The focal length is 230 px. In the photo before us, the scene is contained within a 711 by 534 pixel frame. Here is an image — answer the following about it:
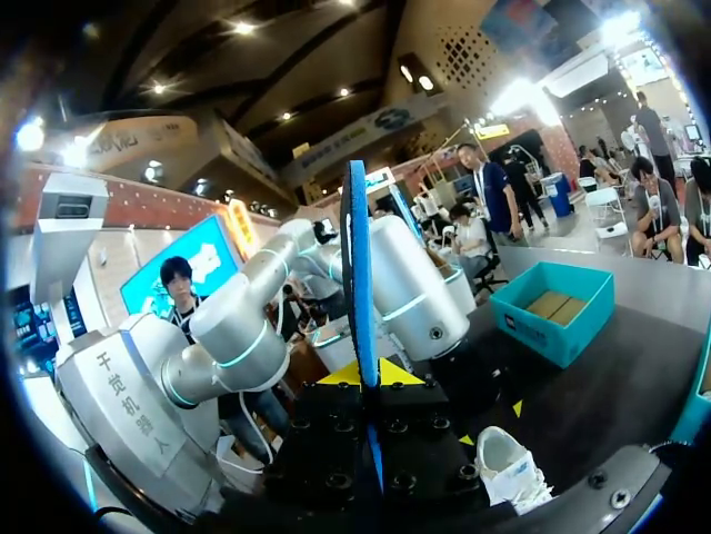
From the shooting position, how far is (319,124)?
5.630 m

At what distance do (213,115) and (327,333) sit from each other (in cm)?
498.0

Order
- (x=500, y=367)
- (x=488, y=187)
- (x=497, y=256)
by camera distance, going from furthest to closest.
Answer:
(x=497, y=256) → (x=488, y=187) → (x=500, y=367)

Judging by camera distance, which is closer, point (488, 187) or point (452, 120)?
point (488, 187)

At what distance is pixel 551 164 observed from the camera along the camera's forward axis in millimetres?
4237

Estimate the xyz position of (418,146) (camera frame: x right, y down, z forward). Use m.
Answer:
(1.363, -3.720, 6.026)

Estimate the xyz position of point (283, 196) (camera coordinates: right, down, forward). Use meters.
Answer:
(-2.560, -2.255, 6.229)

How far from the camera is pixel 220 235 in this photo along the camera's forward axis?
48.32 inches

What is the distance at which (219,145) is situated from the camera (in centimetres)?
348.0

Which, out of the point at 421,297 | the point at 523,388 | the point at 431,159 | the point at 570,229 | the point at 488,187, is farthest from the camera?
the point at 431,159

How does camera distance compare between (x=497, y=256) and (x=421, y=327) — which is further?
(x=497, y=256)

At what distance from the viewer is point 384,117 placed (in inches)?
219.29

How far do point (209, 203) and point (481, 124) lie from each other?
22.366ft

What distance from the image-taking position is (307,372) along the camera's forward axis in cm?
190.3

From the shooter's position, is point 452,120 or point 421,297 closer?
point 421,297

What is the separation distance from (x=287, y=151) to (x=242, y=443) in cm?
725.3

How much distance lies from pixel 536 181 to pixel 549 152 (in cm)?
97.9

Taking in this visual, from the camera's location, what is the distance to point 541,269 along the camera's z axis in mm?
767

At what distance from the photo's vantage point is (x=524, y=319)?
1.885ft

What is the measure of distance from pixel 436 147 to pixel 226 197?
224.39 inches

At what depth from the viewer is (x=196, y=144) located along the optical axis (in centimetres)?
310.1

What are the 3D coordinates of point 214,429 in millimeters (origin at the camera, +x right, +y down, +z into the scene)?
(-385, 384, 380)

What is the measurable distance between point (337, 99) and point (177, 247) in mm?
5839
